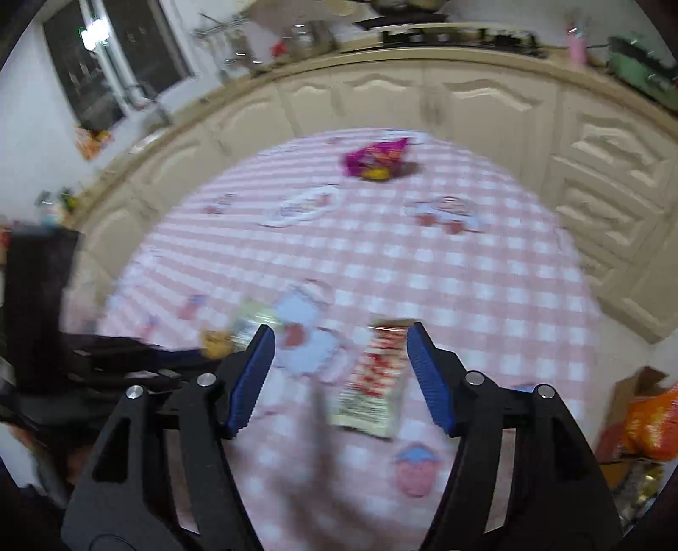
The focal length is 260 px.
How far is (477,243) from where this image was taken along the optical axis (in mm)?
179

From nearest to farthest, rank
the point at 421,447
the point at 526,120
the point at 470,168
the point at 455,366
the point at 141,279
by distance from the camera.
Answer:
the point at 455,366 → the point at 421,447 → the point at 470,168 → the point at 141,279 → the point at 526,120

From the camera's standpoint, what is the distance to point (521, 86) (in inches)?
16.91

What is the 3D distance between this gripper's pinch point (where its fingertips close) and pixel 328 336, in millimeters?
39

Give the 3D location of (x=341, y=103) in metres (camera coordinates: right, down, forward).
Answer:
(0.000, -0.634, 0.923)

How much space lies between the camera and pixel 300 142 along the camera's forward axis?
0.393m

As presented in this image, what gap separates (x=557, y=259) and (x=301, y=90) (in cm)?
119.8

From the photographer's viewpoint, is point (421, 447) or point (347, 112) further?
point (347, 112)

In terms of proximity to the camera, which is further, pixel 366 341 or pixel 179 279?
pixel 179 279

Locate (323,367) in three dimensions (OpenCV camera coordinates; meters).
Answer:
(-0.011, 0.066, 0.152)

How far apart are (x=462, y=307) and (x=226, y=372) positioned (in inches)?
5.37

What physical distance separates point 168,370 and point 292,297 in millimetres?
106

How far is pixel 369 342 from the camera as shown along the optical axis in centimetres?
15.5

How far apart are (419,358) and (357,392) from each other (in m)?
0.055

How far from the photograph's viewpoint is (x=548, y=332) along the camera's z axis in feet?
0.392

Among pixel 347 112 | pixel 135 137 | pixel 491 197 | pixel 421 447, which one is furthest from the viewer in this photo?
pixel 135 137

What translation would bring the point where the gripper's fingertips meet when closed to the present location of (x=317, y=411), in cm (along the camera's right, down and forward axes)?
(-1.5, 5.1, 0.4)

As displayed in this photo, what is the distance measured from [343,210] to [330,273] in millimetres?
73

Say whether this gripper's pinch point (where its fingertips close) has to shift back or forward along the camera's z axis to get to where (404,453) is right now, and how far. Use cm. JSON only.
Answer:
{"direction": "back", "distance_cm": 2.4}

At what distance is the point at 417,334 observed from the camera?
0.107 m

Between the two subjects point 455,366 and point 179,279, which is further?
point 179,279

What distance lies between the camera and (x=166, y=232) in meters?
0.339

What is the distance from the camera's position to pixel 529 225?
17.3 cm

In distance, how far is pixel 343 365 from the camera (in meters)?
0.149

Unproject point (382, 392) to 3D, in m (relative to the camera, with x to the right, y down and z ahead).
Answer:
(0.023, 0.073, 0.132)

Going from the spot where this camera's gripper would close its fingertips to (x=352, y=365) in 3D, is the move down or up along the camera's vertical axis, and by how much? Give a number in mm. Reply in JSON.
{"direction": "down", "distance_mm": 26}

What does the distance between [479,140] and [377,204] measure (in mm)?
644
